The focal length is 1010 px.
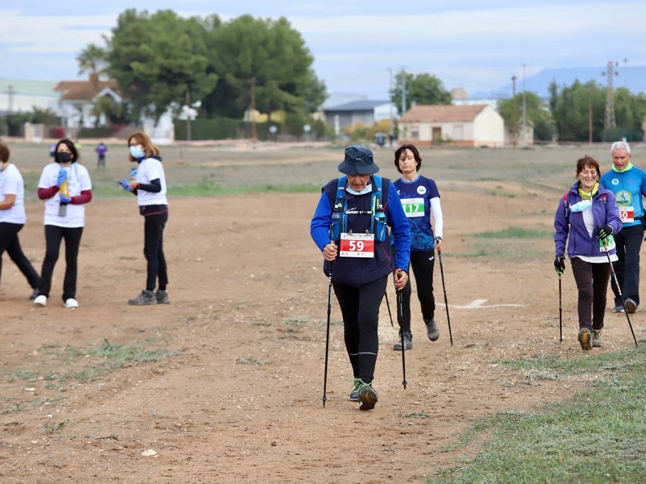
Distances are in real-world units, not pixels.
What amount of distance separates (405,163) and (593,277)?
216 centimetres

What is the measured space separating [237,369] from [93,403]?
174 centimetres

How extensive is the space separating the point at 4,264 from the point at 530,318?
10.1 metres

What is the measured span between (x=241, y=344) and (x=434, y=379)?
8.96 feet

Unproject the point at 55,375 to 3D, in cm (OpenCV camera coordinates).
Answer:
(-252, 126, 956)

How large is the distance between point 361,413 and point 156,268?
20.2 ft

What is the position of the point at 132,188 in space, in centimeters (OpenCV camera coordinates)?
(-241, -68, 1280)

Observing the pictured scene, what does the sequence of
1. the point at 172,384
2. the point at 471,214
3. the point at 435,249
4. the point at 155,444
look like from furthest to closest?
the point at 471,214 > the point at 435,249 > the point at 172,384 > the point at 155,444

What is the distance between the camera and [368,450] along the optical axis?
264 inches

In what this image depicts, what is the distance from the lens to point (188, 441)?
7.11 metres

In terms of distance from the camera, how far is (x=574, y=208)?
9.61 m

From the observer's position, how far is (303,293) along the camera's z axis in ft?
47.2

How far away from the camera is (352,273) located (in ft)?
25.6

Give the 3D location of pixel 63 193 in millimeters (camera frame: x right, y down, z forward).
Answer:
(-3247, -606, 12670)

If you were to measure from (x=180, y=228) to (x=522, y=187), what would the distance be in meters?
17.1

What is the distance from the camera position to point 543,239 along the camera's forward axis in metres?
20.3

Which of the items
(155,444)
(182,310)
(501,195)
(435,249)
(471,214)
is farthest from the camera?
(501,195)

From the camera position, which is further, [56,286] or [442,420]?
[56,286]

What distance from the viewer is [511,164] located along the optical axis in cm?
5433

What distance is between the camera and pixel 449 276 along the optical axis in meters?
15.5

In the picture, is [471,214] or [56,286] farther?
[471,214]

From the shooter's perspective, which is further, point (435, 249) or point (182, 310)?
point (182, 310)

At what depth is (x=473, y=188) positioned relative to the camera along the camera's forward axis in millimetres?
34413
